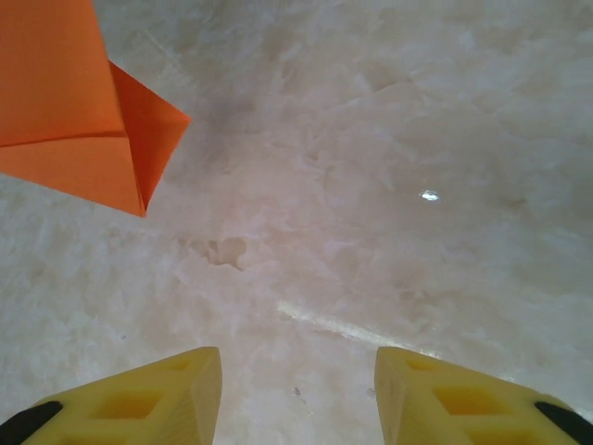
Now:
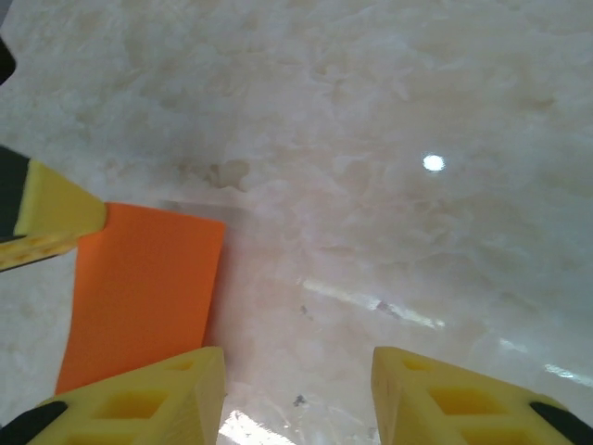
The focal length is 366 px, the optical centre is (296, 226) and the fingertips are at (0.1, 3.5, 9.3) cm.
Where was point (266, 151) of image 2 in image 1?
[262, 231]
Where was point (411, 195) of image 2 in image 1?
[397, 283]
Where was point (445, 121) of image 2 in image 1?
[427, 214]
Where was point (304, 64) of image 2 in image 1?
[297, 148]
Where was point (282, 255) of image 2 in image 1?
[277, 335]
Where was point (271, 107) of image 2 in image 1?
[267, 188]
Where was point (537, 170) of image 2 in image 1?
[513, 266]
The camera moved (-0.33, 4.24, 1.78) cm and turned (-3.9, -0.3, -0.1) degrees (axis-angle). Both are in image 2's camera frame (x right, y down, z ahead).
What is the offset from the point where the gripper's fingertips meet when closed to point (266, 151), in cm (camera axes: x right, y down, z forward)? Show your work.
Same point in image 1: (262, 231)
Lens distortion: small
With the camera's turn undone = (262, 231) rotated by (3.9, 0.3, 0.1) degrees = (264, 206)
Parallax in y = 206 - 151 = 55 px
Pixels from centre = 206 - 226 = -20 px
Depth = (focal length * move down - pixels from centre * move ahead) / parallax = (366 * 4.24 - (-20) * 1.78) / 55 = (1551.84 - (-35.6)) / 55 = 1587.44 / 55 = 28.9 cm
Right of the camera = (x - centre x) * depth / focal length = (266 - 296) * 28.9 / 366 = -2.4 cm
Down from the camera = (y - centre y) * depth / focal length = (151 - 226) * 28.9 / 366 = -5.9 cm
Offset = (right, down, depth) - fingertips = (-2.4, -5.9, 28.9) - (0.1, 3.5, 9.3) = (-2.5, -9.4, 19.6) cm
Between the fingers? no
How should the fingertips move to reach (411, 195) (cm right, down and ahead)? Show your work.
Same point in image 1: (397, 283)
Lens distortion: small
With the camera's turn undone = (397, 283) rotated by (3.9, 0.3, 0.1) degrees = (398, 258)
Parallax in y = 258 - 195 = 63 px
Pixels from centre = 258 - 226 = 32 px
Depth = (focal length * move down - pixels from centre * move ahead) / parallax = (366 * 4.24 - 32 * 1.78) / 63 = (1551.84 - 56.96) / 63 = 1494.88 / 63 = 23.7 cm
Right of the camera = (x - centre x) * depth / focal length = (411 - 296) * 23.7 / 366 = 7.4 cm
Down from the camera = (y - centre y) * depth / focal length = (195 - 226) * 23.7 / 366 = -2.0 cm
Offset = (right, down, depth) - fingertips = (7.4, -2.0, 23.7) - (0.1, 3.5, 9.3) = (7.3, -5.5, 14.4) cm
Between the fingers? no
